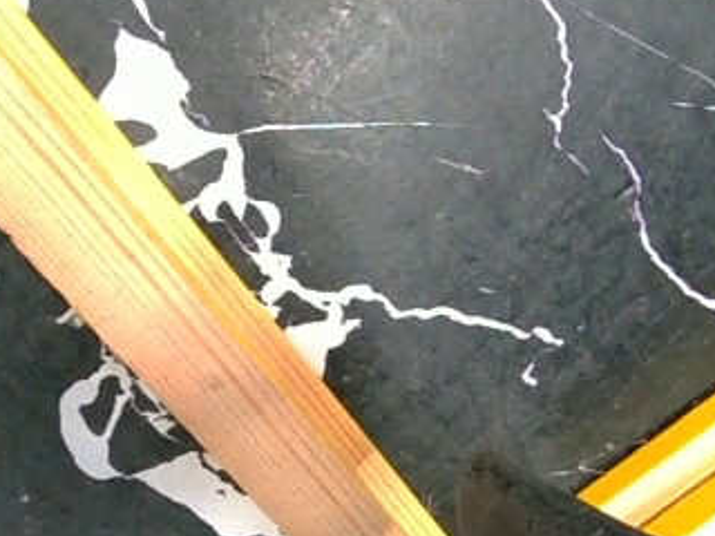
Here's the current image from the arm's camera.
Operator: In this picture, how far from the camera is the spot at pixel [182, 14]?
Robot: Estimated at 141 mm.
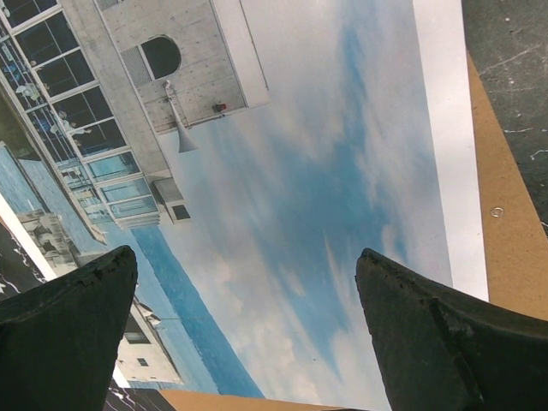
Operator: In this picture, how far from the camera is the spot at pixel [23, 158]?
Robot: Estimated at 222 mm.
